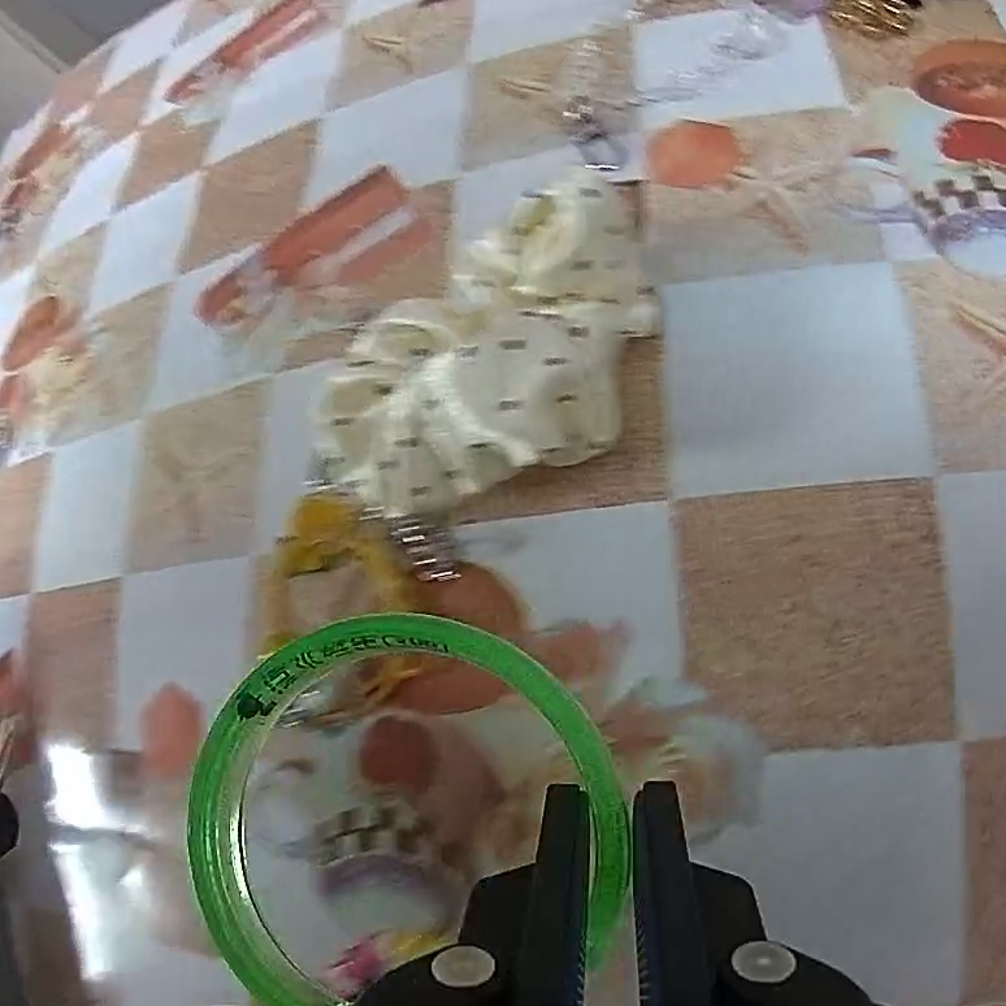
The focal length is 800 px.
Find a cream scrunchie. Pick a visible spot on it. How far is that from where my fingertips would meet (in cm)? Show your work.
Where the fingertips would meet: pixel (610, 831), depth ≈ 12.9 cm
Cream scrunchie: pixel (490, 381), depth ≈ 17.4 cm
Forward = object depth − fingertip depth = 17.4 − 12.9 = 4.5 cm
Right of the fingertips ≈ -2.6 cm
Down from the fingertips ≈ -8.8 cm
Distance = √(forward² + right² + down²) = √(4.5² + (-2.6)² + (-8.8)²) = 10.2 cm
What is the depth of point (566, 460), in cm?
19.8
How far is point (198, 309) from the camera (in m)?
0.27
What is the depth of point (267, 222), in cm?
26.6
